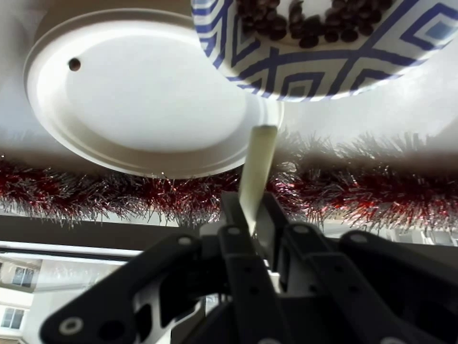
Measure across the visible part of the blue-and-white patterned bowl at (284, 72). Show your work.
True size: about 13.7 cm
Opposite edges: (204, 50), (437, 50)
Apparent size = 437 - 204 = 233 px
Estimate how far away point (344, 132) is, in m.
0.348
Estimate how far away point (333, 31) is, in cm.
23.7
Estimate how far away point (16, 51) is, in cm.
28.0
